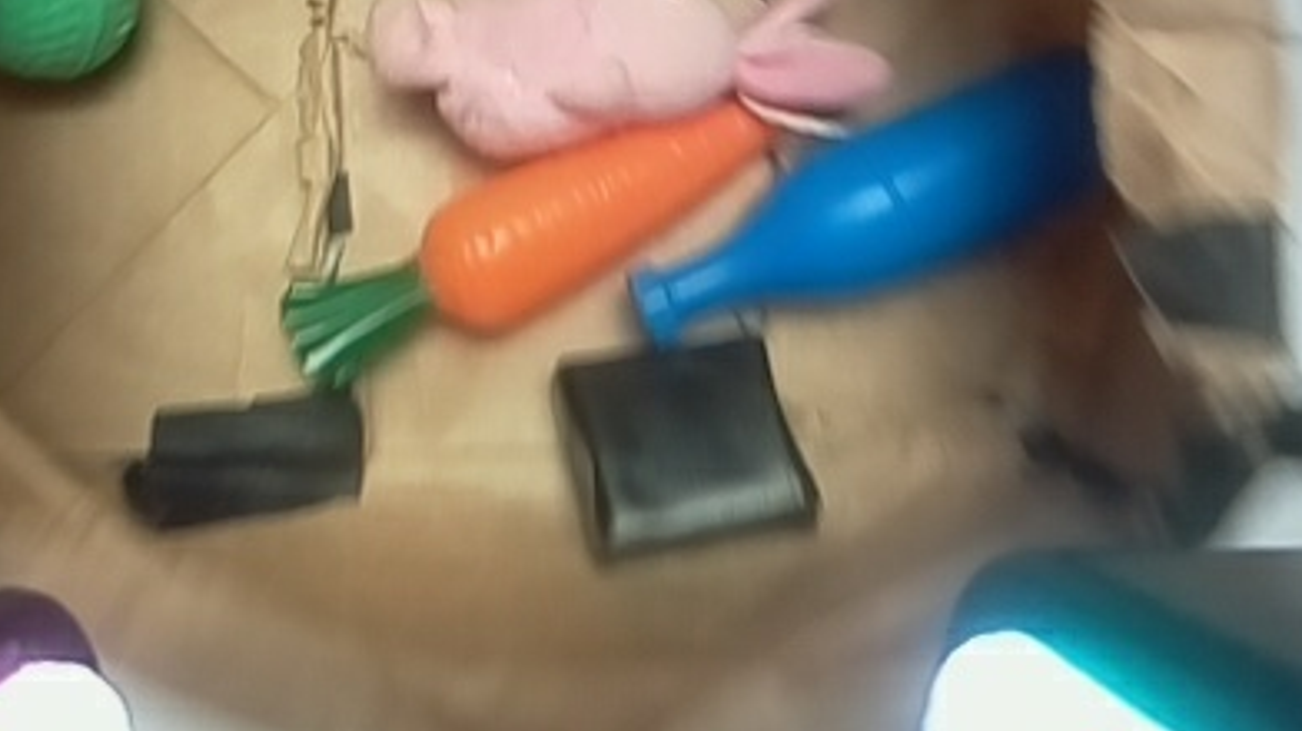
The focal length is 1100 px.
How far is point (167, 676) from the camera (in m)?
0.132
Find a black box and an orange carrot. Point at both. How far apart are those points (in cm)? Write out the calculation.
Black box: pixel (682, 443), depth ≈ 22.8 cm
Orange carrot: pixel (566, 224), depth ≈ 23.4 cm
Difference in the image plane ≈ 5.2 cm
Depth difference = 23.4 − 22.8 = 0.6 cm
Straight-line distance = √(difference in the image plane² + depth difference²) = √(5.2² + 0.6²) = 5.2 cm
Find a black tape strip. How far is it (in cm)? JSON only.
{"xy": [254, 460], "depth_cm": 24.5}
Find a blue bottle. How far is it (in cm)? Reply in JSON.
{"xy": [898, 207], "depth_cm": 22.5}
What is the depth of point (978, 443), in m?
0.240
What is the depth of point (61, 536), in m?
0.131
